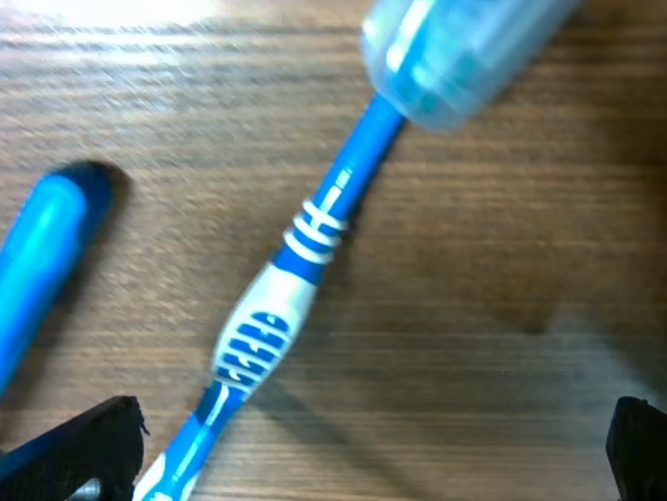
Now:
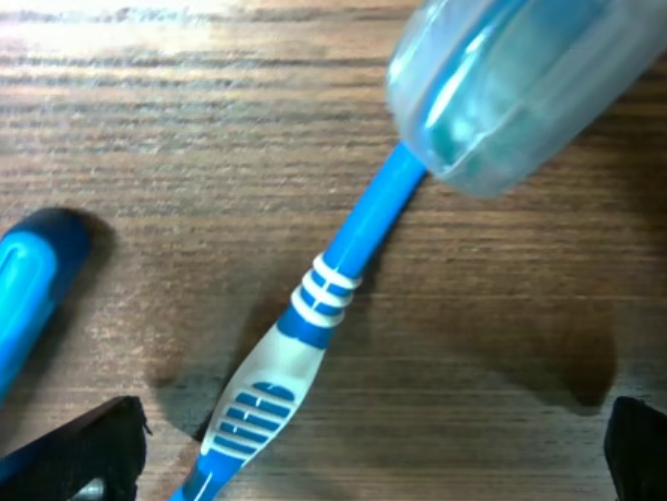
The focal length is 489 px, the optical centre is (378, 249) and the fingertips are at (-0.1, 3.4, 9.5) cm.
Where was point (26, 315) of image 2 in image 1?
[54, 258]
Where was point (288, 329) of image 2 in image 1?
[283, 264]
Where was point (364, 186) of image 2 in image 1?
[348, 136]
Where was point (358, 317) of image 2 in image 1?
[345, 262]
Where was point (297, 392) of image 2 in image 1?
[291, 322]
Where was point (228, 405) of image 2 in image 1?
[230, 336]
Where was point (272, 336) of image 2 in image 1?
[268, 271]
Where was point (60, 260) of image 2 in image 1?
[87, 203]
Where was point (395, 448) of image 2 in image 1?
[382, 391]
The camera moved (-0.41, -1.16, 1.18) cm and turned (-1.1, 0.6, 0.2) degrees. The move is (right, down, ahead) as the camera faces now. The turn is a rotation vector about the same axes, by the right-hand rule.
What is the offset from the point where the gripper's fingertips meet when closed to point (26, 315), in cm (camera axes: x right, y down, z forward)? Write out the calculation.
In image 1: (54, 258)
Lens distortion: small
Corrected for the turn = (54, 258) rotated by (1.1, -0.6, -0.2) degrees = (47, 250)
Parallax in y = 250 - 315 = -65 px
Pixels from centre = 250 - 249 = 1 px
Depth = (focal length * move down - pixels from centre * move ahead) / parallax = (489 * (-1.16) - 1 * 1.18) / (-65) = (-567.24 - 1.18) / (-65) = -568.42 / (-65) = 8.7 cm
Right of the camera = (x - centre x) * depth / focal length = (26 - 378) * 8.7 / 489 = -6.3 cm
Down from the camera = (y - centre y) * depth / focal length = (315 - 249) * 8.7 / 489 = 1.2 cm
From the fingertips = (right, down, depth) - fingertips = (-6.3, 1.2, 8.7) - (-0.1, 3.4, 9.5) = (-6.2, -2.2, -0.8) cm
Between the fingers? no
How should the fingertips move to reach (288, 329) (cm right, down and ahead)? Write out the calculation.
In image 1: (283, 264)
Lens distortion: small
Corrected for the turn = (283, 264) rotated by (1.1, -0.6, -0.2) degrees = (278, 255)
Parallax in y = 255 - 329 = -74 px
Pixels from centre = 255 - 249 = 6 px
Depth = (focal length * move down - pixels from centre * move ahead) / parallax = (489 * (-1.16) - 6 * 1.18) / (-74) = (-567.24 - 7.08) / (-74) = -574.32 / (-74) = 7.8 cm
Right of the camera = (x - centre x) * depth / focal length = (288 - 378) * 7.8 / 489 = -1.4 cm
Down from the camera = (y - centre y) * depth / focal length = (329 - 249) * 7.8 / 489 = 1.3 cm
From the fingertips = (right, down, depth) - fingertips = (-1.4, 1.3, 7.8) - (-0.1, 3.4, 9.5) = (-1.3, -2.1, -1.7) cm
Between the fingers? no
